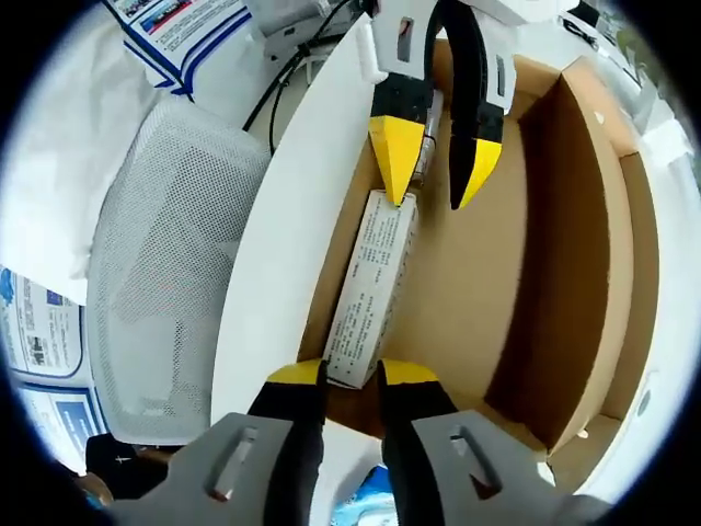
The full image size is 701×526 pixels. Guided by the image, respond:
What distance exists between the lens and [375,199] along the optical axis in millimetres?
133

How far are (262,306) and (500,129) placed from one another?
245mm

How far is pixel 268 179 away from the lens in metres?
0.250

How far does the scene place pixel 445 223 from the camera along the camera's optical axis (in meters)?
0.182

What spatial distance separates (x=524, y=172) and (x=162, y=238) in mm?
381

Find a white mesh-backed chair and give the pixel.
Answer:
(165,274)

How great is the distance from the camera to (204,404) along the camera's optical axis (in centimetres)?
22.3

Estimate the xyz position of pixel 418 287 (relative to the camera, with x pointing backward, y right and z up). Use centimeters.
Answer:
(-17.8, 5.3, -2.2)

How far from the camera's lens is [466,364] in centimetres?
15.3

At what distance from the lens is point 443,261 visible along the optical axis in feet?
0.579

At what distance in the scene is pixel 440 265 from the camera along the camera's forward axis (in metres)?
0.176

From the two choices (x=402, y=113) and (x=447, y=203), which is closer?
(x=402, y=113)

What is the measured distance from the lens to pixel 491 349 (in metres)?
0.150

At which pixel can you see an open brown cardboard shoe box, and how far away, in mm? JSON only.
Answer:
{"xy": [516, 253], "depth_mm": 159}

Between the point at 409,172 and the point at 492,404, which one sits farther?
the point at 492,404

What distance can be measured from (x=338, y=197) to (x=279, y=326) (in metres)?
0.136

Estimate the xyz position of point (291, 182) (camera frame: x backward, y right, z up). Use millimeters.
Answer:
(-238, -67, 85)

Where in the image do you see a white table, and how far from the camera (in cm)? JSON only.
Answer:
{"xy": [287, 218], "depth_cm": 23.0}

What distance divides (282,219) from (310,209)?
3.4 centimetres

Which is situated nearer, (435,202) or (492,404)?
(492,404)
